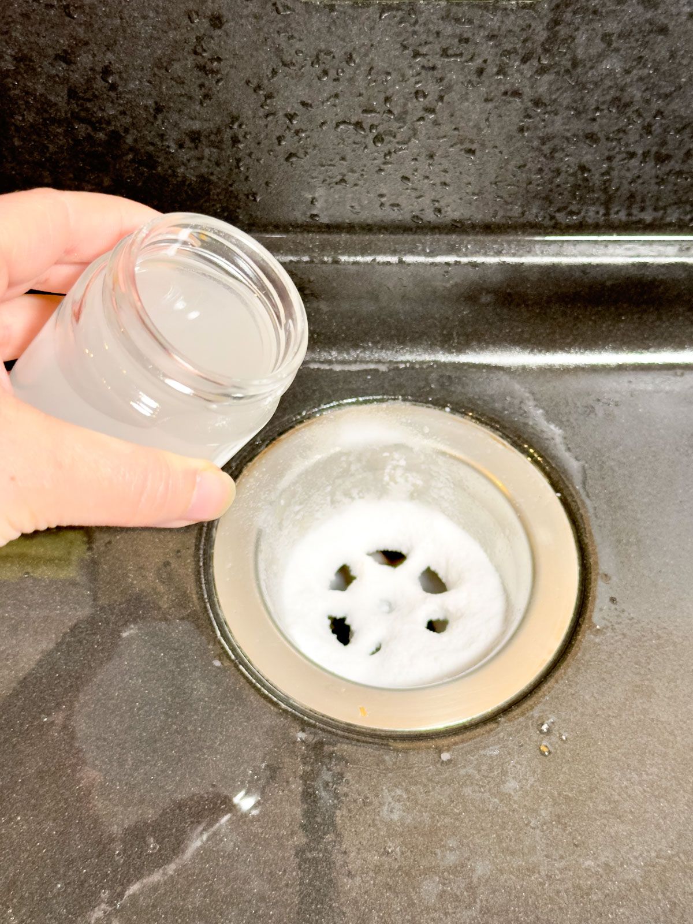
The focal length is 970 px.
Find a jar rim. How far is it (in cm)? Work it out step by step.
Pixel: (271, 286)
Edges: (149, 223), (287, 383)
Size in the image = sqrt((287 - 149)**2 + (383 - 223)**2) = 211 px
True size ~ 5.5 cm
Distance from the camera = focal length * true size / size in the image = 970 * 5.5 / 211 = 25.3 cm
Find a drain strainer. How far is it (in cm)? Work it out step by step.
Pixel: (395, 570)
Edges: (212, 562), (578, 578)
Size in the image = sqrt((578 - 212)**2 + (578 - 562)**2) = 366 px
True size ~ 11.6 cm
Distance from the camera = focal length * true size / size in the image = 970 * 11.6 / 366 = 30.7 cm
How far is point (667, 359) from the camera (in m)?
0.334
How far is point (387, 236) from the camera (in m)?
0.314
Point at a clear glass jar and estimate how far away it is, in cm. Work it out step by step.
Pixel: (172, 341)
Edges: (14, 388), (300, 302)
Size in the image = sqrt((300 - 14)**2 + (388 - 302)**2) = 299 px
True size ~ 7.7 cm
Distance from the camera = focal length * true size / size in the image = 970 * 7.7 / 299 = 25.0 cm
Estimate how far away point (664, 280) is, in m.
0.323
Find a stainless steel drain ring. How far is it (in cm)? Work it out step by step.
Pixel: (492, 498)
Edges: (212, 554), (580, 576)
Size in the image = sqrt((580 - 212)**2 + (576 - 554)**2) = 369 px
True size ~ 11.3 cm
Distance from the camera = focal length * true size / size in the image = 970 * 11.3 / 369 = 29.7 cm
